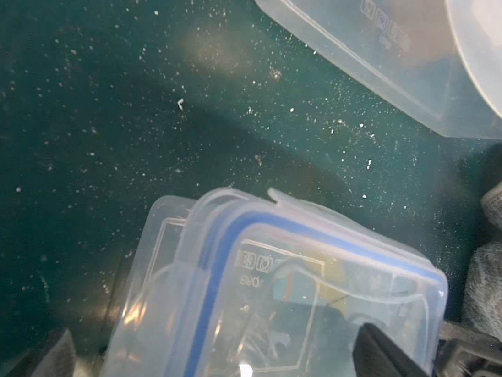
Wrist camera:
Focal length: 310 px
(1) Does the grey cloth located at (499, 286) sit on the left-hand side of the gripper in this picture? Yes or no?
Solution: No
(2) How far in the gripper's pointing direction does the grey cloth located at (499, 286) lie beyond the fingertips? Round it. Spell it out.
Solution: Thirteen centimetres
